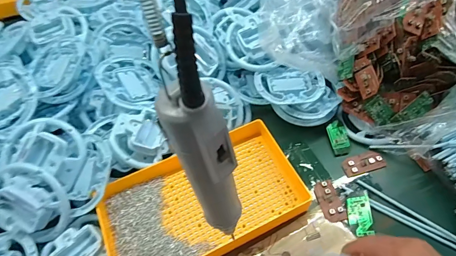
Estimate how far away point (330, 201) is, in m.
0.433
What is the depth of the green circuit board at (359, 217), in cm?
42.0
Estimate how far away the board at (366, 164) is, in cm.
47.0
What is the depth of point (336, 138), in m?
0.487
